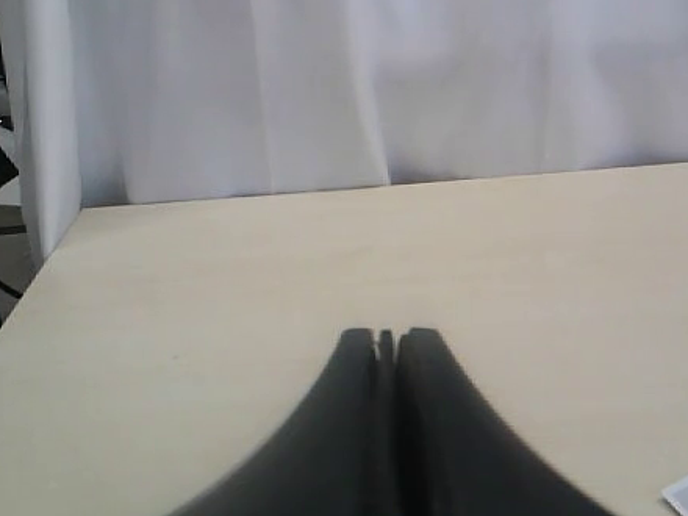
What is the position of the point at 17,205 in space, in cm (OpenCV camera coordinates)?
(-32.1, -5.3, 79.3)

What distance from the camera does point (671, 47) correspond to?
643 mm

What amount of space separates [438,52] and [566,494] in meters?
0.613

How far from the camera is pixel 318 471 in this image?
0.077 m

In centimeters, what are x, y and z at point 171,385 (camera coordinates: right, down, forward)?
(-10.5, 7.7, 48.8)

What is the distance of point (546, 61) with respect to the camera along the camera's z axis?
2.130ft

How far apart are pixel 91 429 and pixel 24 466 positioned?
38mm

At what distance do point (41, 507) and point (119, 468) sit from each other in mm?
40

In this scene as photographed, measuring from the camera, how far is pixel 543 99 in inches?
26.22

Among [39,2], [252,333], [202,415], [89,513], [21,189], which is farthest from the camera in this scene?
[21,189]

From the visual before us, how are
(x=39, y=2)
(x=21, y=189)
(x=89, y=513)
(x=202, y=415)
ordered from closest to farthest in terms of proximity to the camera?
1. (x=89, y=513)
2. (x=202, y=415)
3. (x=39, y=2)
4. (x=21, y=189)

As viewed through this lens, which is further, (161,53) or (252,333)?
(161,53)

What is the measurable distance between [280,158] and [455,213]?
0.168m

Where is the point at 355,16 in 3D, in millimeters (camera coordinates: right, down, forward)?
(10, -199, 626)

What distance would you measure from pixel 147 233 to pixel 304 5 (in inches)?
9.21

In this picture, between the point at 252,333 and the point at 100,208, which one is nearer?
the point at 252,333

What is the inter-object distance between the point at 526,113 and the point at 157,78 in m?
0.323

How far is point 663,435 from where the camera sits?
393mm

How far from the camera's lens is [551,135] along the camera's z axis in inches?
26.88

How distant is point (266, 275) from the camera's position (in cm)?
58.8

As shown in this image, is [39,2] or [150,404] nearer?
[150,404]

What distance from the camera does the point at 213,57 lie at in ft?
2.135

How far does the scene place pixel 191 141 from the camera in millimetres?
695
